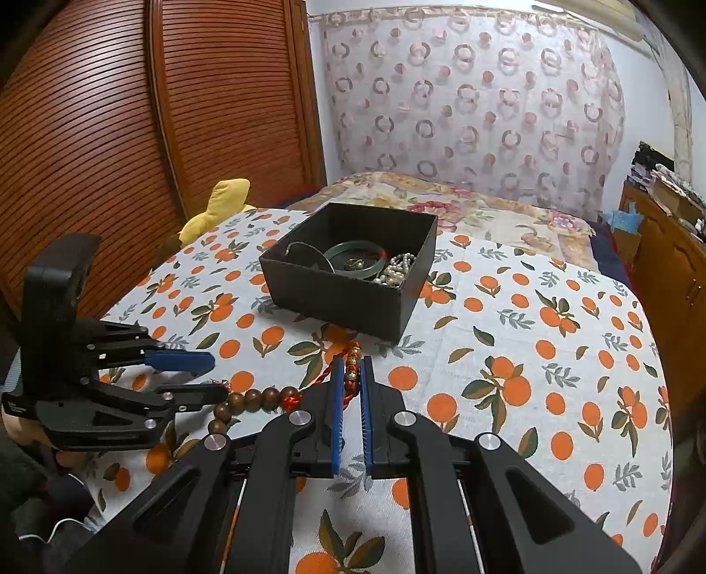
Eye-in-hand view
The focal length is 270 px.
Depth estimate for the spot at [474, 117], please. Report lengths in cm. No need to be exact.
147 cm.
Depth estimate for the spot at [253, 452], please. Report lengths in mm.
Looks like 64 mm.
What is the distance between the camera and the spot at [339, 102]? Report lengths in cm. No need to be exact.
182 cm or so.
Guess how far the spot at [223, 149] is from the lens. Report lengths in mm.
It's 819 mm away.
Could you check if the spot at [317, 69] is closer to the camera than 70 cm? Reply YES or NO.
NO
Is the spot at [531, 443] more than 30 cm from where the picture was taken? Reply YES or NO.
NO
